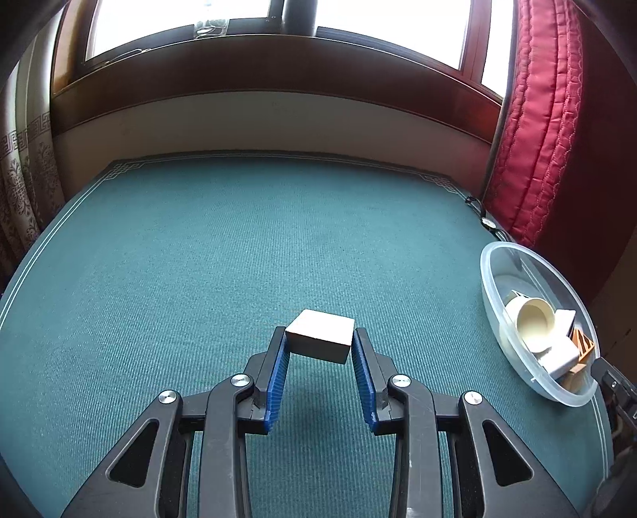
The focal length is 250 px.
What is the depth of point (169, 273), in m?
0.183
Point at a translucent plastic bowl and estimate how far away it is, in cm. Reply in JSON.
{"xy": [509, 267], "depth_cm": 26.0}
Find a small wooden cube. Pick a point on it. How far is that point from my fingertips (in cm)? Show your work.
Where the fingertips would meet: at (318, 333), depth ≈ 13.1 cm
Small wooden cube: at (317, 335), depth ≈ 10.9 cm
Ahead = object depth − fingertip depth = 10.9 − 13.1 = -2.2 cm
Right of the fingertips ≈ 0.0 cm
Down from the fingertips ≈ -0.5 cm
Distance = √(ahead² + right² + down²) = √((-2.2)² + 0.0² + (-0.5)²) = 2.3 cm
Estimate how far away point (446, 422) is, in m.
0.063
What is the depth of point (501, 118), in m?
0.313
